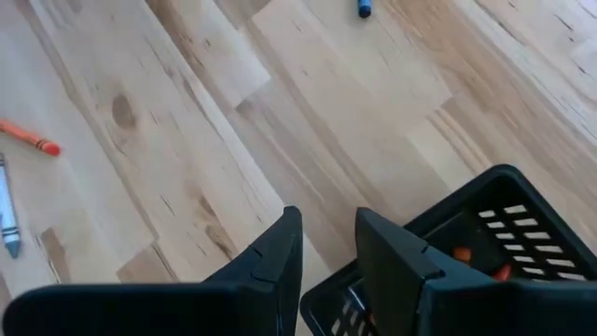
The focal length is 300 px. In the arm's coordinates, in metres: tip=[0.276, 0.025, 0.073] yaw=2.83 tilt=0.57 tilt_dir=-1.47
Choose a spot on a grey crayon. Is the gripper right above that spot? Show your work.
Grey crayon: at (8, 215)
Going straight down, the gripper lands at: (354, 217)
Error right in the picture ≈ -0.272 m
Error up in the picture ≈ 0.001 m
Picture right, in the arm's axes = (cos(yaw), sin(yaw)) = (cos(2.83), sin(2.83)) = (-0.952, 0.307)
Picture up, in the arm's axes = (-sin(yaw), cos(yaw)) = (-0.307, -0.952)
Move = error right × picture right + error up × picture up = -0.272 × (-0.952, 0.307) + 0.001 × (-0.307, -0.952) = (0.259, -0.084) m
Goal = tip + move = (0.276, 0.025) + (0.259, -0.084) = (0.535, -0.059) m
Distance to move = √(0.259² + (-0.084)²) = 0.272 m
Lined up (within 0.02 m)? 0.272 ≥ 0.02, so no
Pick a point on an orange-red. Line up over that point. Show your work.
Orange-red: at (30, 138)
Going straight down, the gripper lands at: (354, 217)
Error right in the picture ≈ -0.259 m
Error up in the picture ≈ 0.063 m
Picture right, in the arm's axes = (cos(yaw), sin(yaw)) = (cos(2.83), sin(2.83)) = (-0.952, 0.307)
Picture up, in the arm's axes = (-sin(yaw), cos(yaw)) = (-0.307, -0.952)
Move = error right × picture right + error up × picture up = -0.259 × (-0.952, 0.307) + 0.063 × (-0.307, -0.952) = (0.227, -0.139) m
Goal = tip + move = (0.276, 0.025) + (0.227, -0.139) = (0.503, -0.114) m
Distance to move = √(0.227² + (-0.139)²) = 0.266 m
Already lined up (within 0.02 m)? 0.266 ≥ 0.02, so no
